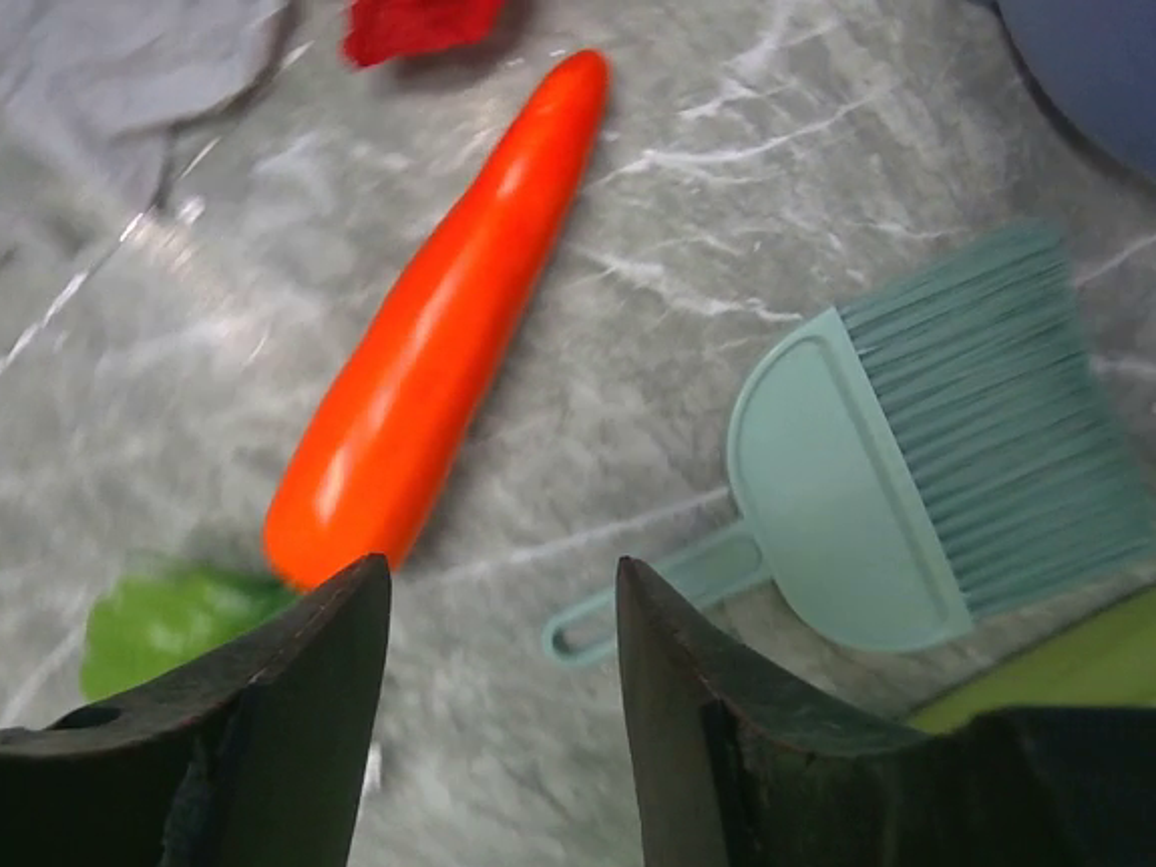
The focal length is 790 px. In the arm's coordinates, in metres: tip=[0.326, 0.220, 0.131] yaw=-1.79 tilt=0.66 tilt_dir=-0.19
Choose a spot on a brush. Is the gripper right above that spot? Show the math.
Brush: pixel (915, 483)
Where the gripper would land: (522, 462)
Error right in the image: about 0.128 m
Error up in the image: about -0.006 m
Image right, in the arm's axes = (cos(yaw), sin(yaw)) = (cos(-1.79), sin(-1.79)) = (-0.217, -0.976)
Image up, in the arm's axes = (-sin(yaw), cos(yaw)) = (0.976, -0.217)
Move = error right * image right + error up * image up = 0.128 * (-0.217, -0.976) + (-0.006) * (0.976, -0.217) = (-0.034, -0.124) m
Target = tip + move = (0.326, 0.220) + (-0.034, -0.124) = (0.292, 0.096) m
Length of the move = sqrt((-0.034)^2 + (-0.124)^2) = 0.129 m
Lined up (within 0.02 m)? 0.129 >= 0.02, so no
